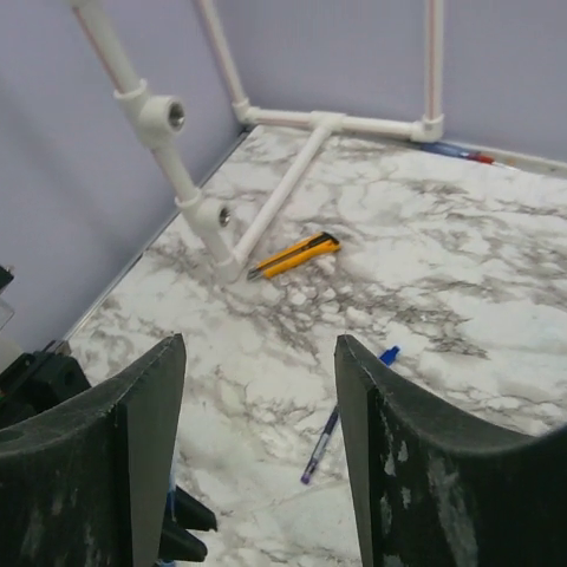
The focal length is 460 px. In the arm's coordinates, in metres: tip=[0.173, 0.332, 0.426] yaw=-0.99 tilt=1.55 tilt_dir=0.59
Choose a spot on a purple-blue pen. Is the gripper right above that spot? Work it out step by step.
Purple-blue pen: at (392, 353)
Going straight down, the gripper lands at: (367, 556)
Gap right in the image ≈ 0.059 m
Gap up in the image ≈ 0.215 m
Image right, in the arm's axes = (cos(yaw), sin(yaw)) = (cos(-0.99), sin(-0.99)) = (0.549, -0.836)
Image up, in the arm's axes = (-sin(yaw), cos(yaw)) = (0.836, 0.549)
Move = gap right × image right + gap up × image up = 0.059 × (0.549, -0.836) + 0.215 × (0.836, 0.549) = (0.212, 0.069) m
New position = tip + move = (0.173, 0.332) + (0.212, 0.069) = (0.385, 0.401) m
Distance to move = √(0.212² + 0.069²) = 0.223 m
Lined up (within 0.02 m)? 0.223 ≥ 0.02, so no
